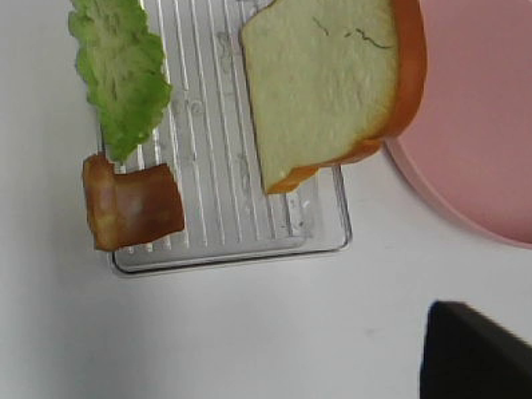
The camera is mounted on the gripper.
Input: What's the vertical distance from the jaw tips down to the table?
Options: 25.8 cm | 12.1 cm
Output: 25.8 cm
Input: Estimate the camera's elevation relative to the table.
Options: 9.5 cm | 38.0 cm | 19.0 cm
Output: 38.0 cm
